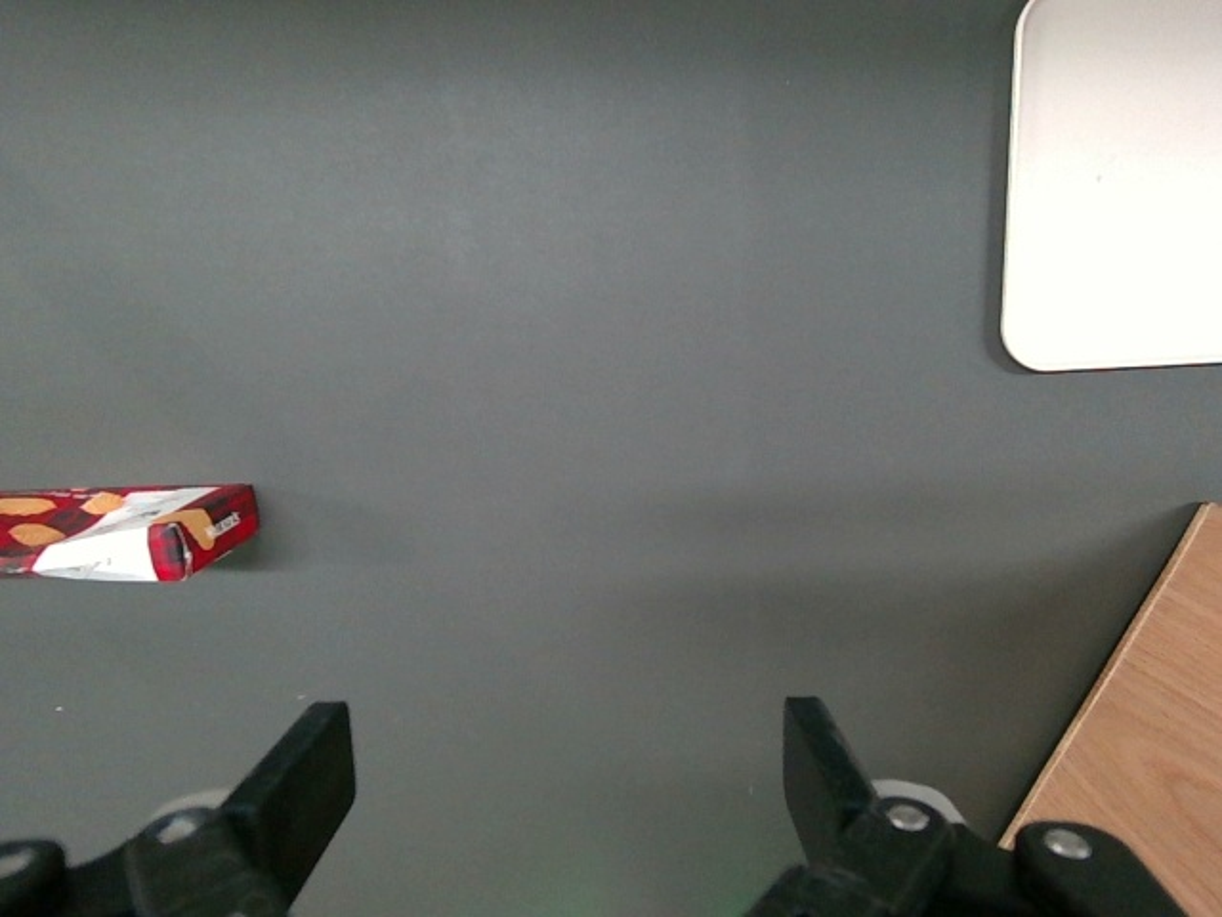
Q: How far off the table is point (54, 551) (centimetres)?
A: Around 10.4 centimetres
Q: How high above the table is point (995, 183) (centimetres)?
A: Around 0.0 centimetres
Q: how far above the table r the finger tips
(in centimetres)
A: Around 41.8 centimetres
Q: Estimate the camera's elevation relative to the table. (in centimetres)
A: Around 56.6 centimetres
